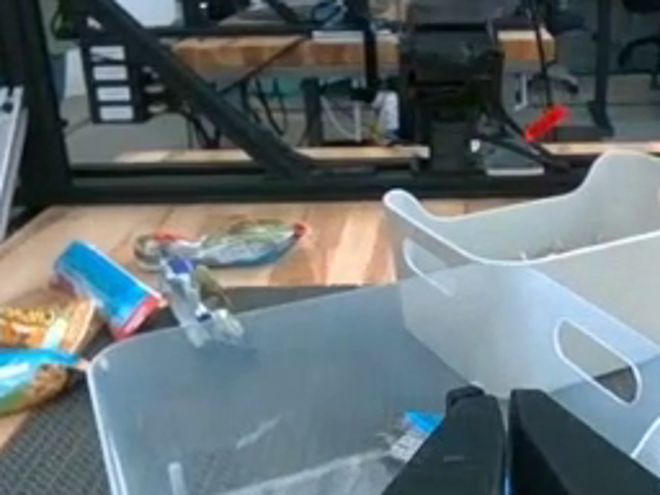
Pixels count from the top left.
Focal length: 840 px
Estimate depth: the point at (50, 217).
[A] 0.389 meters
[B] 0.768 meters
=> [B]
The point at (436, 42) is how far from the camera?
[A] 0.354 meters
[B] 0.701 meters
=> [B]
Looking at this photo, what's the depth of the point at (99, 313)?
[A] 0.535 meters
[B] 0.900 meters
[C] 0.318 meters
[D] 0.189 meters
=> [A]
